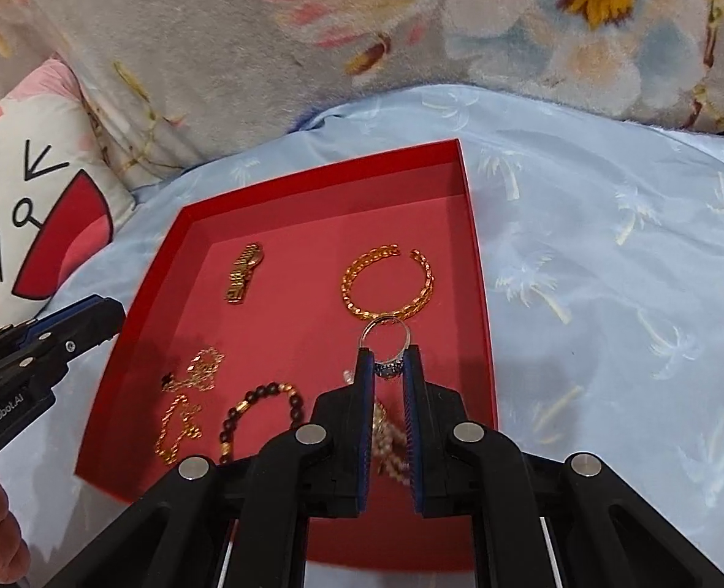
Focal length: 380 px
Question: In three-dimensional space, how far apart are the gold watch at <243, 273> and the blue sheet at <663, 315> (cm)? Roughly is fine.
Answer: Roughly 29 centimeters in a straight line.

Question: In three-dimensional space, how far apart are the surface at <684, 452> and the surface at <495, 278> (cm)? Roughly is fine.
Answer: Roughly 16 centimeters in a straight line.

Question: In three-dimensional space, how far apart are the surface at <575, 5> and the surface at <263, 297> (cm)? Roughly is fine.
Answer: Roughly 32 centimeters in a straight line.

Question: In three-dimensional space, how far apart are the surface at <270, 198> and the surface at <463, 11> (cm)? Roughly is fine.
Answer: Roughly 21 centimeters in a straight line.

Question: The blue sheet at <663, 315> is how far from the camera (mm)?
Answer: 176 millimeters, roughly.

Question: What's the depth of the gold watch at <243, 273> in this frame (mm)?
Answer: 282 millimeters, roughly.

